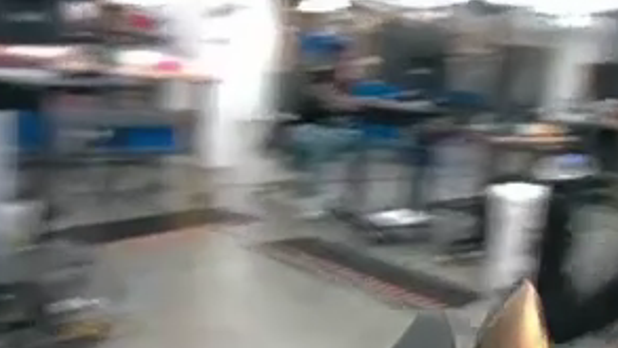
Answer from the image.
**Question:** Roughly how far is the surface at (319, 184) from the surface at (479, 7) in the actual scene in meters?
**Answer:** 1.81 m

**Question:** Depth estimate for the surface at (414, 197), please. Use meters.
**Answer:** 5.15 m

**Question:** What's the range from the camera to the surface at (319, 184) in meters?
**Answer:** 5.41 m

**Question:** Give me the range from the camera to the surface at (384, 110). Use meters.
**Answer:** 4.86 m

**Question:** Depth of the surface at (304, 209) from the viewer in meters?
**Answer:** 5.42 m

